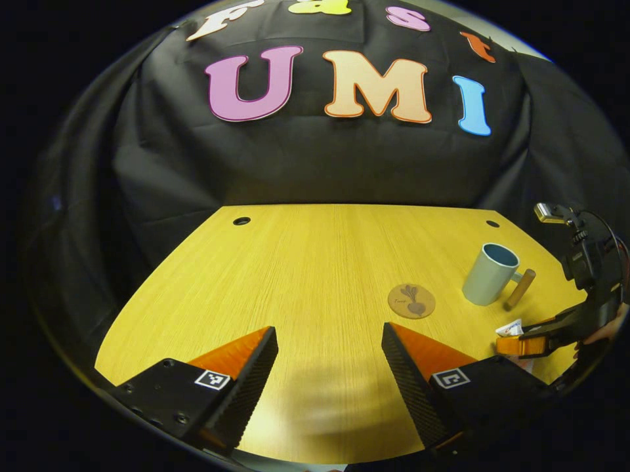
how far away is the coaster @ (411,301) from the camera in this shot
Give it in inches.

roughly 11.4 in

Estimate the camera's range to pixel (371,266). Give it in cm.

roughly 38.5 cm

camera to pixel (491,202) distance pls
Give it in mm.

roughly 640 mm

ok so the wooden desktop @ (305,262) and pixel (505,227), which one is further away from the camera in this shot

pixel (505,227)

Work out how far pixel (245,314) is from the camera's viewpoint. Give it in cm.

roughly 28.3 cm

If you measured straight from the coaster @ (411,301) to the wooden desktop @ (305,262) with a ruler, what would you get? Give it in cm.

roughly 21.3 cm

